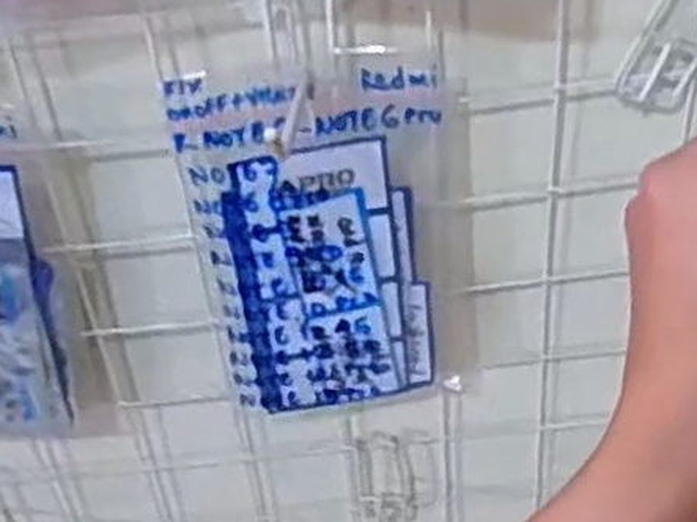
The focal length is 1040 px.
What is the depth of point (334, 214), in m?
0.490
